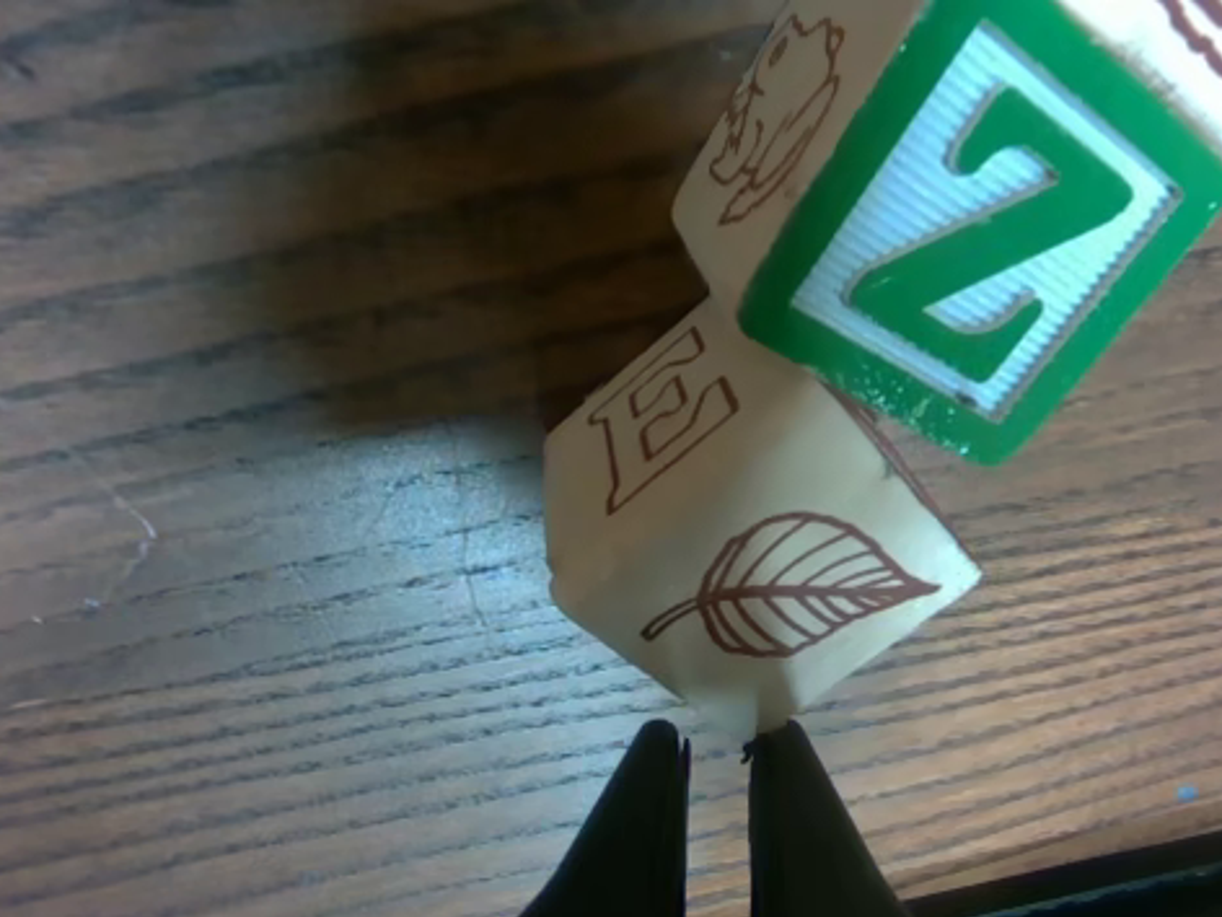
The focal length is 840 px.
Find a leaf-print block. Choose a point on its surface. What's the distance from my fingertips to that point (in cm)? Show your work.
Where the fingertips would meet: at (701, 766), depth ≈ 9.5 cm
Leaf-print block: at (754, 555), depth ≈ 7.4 cm
Ahead = object depth - fingertip depth = 7.4 - 9.5 = -2.1 cm
Right of the fingertips ≈ 0.5 cm
Down from the fingertips ≈ -2.6 cm
Straight-line distance = sqrt(ahead^2 + right^2 + down^2) = sqrt((-2.1)^2 + 0.5^2 + (-2.6)^2) = 3.4 cm
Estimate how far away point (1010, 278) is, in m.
0.065
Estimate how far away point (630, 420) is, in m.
0.082
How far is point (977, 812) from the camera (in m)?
0.154
